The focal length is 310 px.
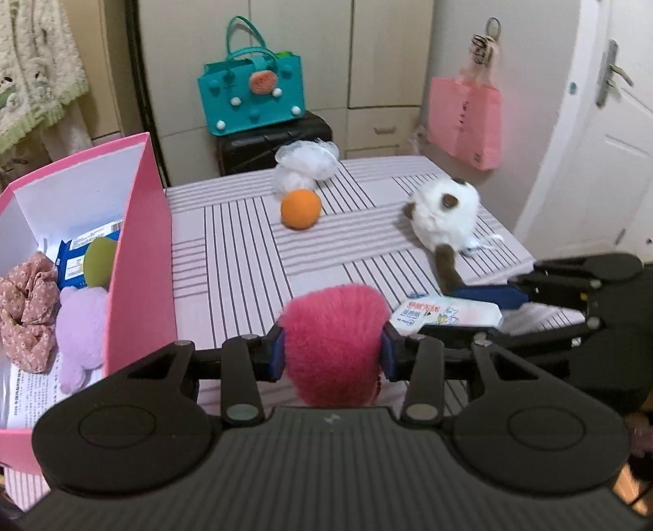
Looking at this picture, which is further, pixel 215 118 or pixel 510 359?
pixel 215 118

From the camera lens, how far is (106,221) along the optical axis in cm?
28.9

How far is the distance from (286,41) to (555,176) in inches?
37.16

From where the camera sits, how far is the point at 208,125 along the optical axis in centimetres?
76.0

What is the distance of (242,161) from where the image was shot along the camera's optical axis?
2.722 feet

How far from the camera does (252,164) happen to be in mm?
847

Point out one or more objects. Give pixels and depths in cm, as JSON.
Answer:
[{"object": "pink pompom", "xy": [335, 348], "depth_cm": 12.4}, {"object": "box", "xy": [142, 252], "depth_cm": 18.0}]

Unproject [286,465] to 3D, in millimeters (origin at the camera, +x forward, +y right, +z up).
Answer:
(45, -7, -35)

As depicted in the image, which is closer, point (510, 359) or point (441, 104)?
point (510, 359)

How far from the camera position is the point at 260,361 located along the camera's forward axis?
106mm

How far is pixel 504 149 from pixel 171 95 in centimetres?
106.7

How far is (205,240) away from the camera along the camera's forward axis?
1.003ft

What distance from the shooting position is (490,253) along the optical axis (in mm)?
308

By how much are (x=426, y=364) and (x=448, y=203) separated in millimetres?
216

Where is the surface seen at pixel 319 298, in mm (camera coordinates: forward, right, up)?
(140, -3, -15)

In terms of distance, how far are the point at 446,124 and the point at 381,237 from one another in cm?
82.7

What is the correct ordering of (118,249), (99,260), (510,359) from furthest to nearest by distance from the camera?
(99,260) → (118,249) → (510,359)

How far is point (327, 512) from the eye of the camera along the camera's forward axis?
0.115 ft
